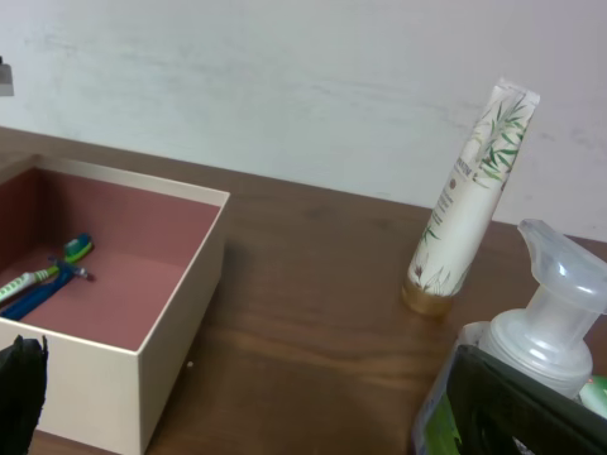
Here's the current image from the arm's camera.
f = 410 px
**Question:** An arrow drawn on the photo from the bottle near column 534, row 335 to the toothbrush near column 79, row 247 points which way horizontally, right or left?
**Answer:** left

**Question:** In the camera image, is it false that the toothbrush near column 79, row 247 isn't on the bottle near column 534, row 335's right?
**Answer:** no

